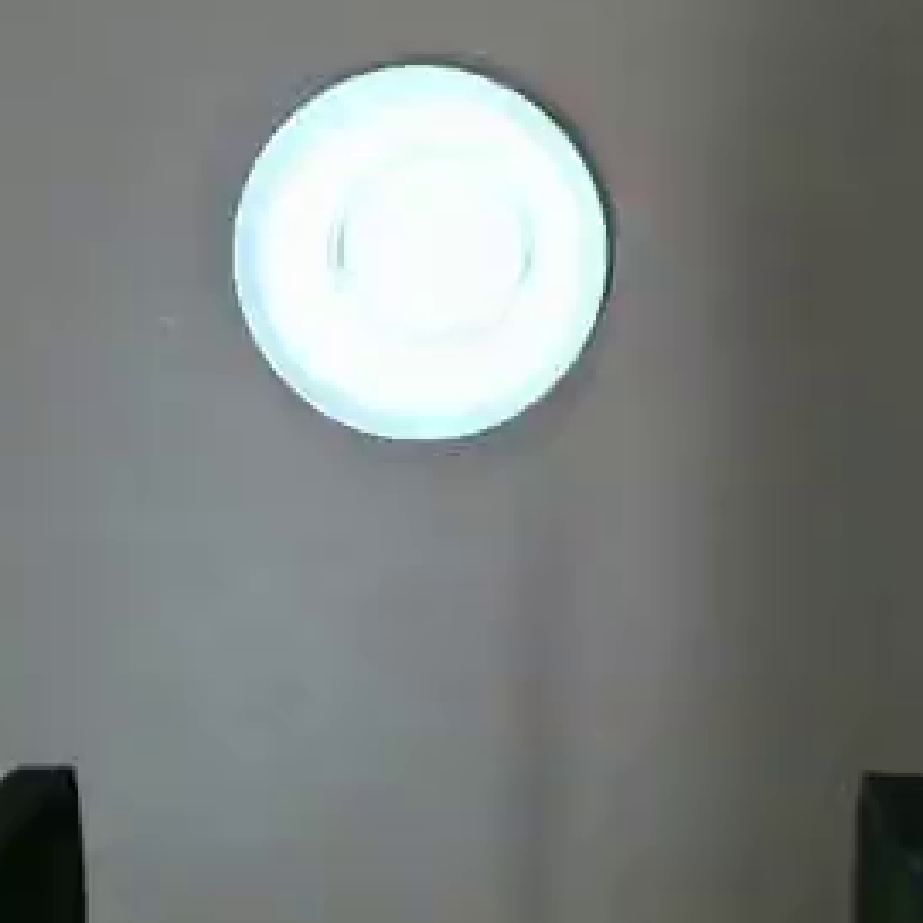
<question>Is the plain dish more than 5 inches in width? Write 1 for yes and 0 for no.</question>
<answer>1</answer>
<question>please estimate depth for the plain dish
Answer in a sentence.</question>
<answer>Relative to the camera, the plain dish sits at a depth of 26.5 inches.</answer>
